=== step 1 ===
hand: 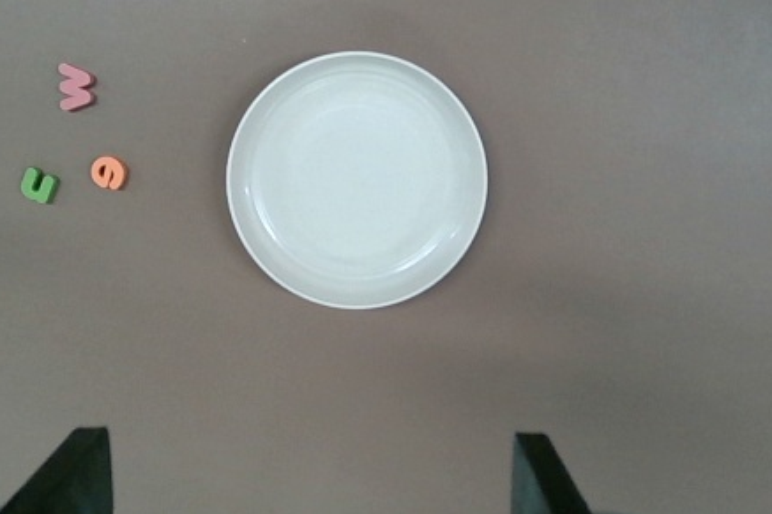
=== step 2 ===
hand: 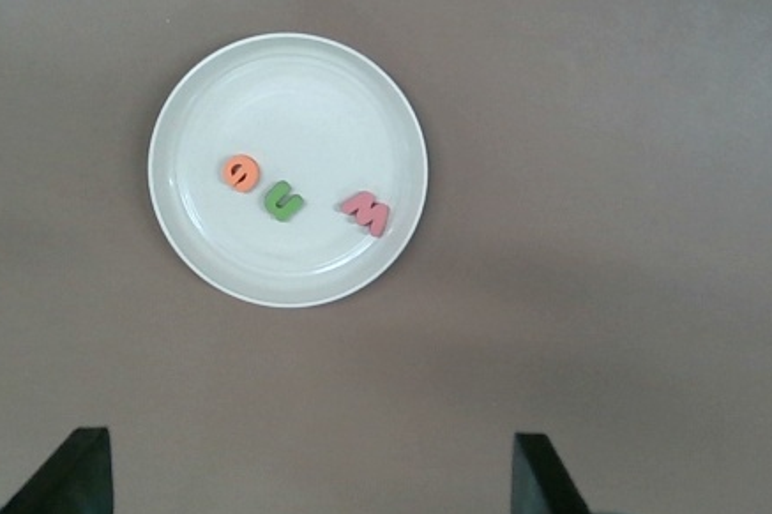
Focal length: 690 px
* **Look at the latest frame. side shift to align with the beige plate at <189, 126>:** Left: 4.3 inches.
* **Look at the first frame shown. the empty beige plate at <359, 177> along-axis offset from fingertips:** 15.0 inches.
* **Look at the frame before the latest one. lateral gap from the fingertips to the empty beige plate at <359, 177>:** Right: 0.5 inches.
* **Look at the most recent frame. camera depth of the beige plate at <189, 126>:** 19.3 inches.
